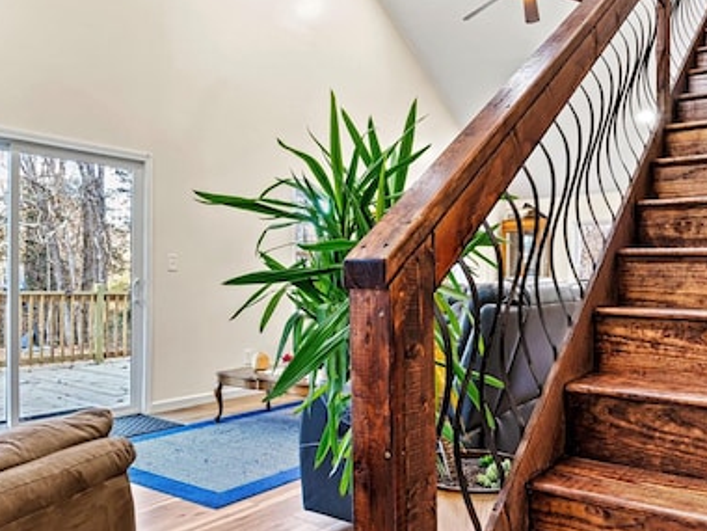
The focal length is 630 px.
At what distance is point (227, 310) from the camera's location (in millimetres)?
5470

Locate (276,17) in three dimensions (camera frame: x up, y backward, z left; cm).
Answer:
(225, -591, 69)

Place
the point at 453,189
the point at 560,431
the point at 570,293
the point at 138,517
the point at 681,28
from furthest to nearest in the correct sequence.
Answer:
the point at 681,28
the point at 570,293
the point at 138,517
the point at 560,431
the point at 453,189

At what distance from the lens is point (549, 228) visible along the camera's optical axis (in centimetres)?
152

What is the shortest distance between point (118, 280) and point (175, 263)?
1.44 ft

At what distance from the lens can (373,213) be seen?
1.85m

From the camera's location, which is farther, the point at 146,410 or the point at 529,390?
the point at 146,410

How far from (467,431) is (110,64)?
3.63 meters

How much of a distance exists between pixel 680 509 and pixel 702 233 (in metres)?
1.05

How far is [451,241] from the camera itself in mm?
1018

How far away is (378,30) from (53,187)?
163 inches

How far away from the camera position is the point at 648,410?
1.34 meters

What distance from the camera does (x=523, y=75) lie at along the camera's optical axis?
130 cm

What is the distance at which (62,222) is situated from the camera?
4617mm

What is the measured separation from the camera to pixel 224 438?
4078mm

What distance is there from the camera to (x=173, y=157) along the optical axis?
5.11m

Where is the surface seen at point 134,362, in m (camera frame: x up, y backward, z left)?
(-0.74, -4.91, 1.66)

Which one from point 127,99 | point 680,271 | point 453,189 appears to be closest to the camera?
point 453,189

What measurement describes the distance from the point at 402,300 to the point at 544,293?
250cm

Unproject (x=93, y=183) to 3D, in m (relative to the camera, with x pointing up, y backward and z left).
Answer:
(0.59, -4.76, 1.88)

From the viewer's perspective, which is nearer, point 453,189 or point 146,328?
point 453,189

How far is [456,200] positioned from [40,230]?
13.7 ft

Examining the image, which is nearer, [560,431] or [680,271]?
[560,431]
